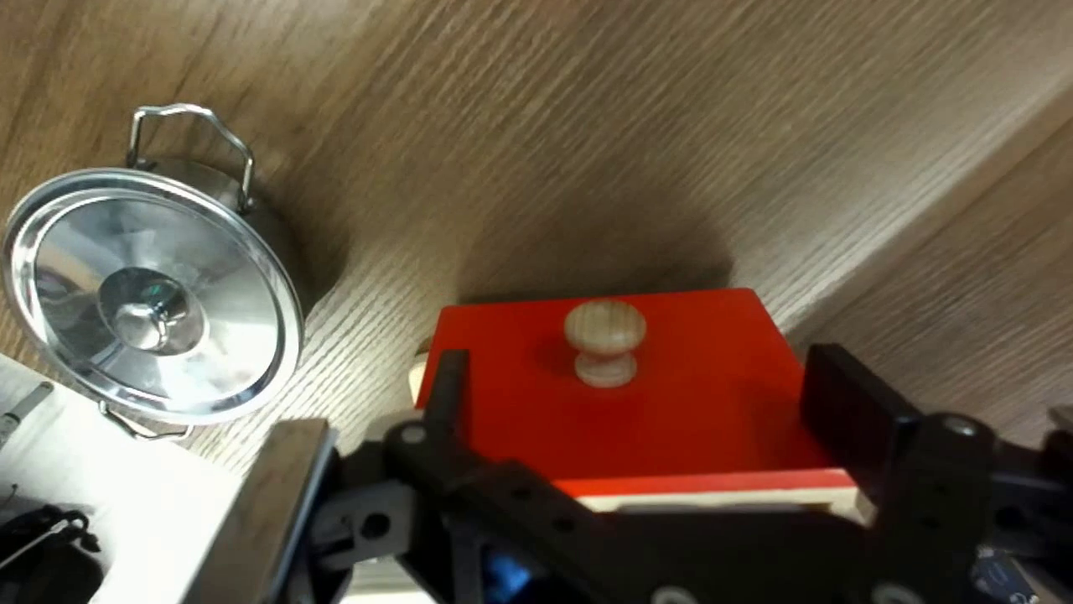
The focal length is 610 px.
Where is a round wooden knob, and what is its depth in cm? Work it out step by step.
Pixel: (605, 325)
Edge pixels: (605, 299), (605, 387)
Size in pixels = 387 - 299 = 88 px
Real size: about 2.8 cm
Distance = focal length * real size / size in pixels = 610 * 2.8 / 88 = 19.4 cm
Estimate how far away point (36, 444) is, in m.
1.26
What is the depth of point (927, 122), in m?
0.20
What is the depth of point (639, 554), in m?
0.07
